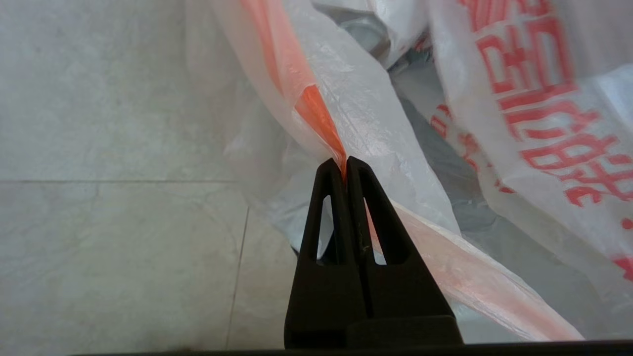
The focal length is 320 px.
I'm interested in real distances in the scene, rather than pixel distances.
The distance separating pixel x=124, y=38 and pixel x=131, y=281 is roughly 318 millimetres.
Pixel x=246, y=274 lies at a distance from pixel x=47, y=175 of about 308 millimetres.
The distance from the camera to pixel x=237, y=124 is 418 millimetres.
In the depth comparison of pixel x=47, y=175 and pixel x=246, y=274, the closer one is pixel x=47, y=175.
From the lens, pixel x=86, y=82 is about 328 millimetres away.
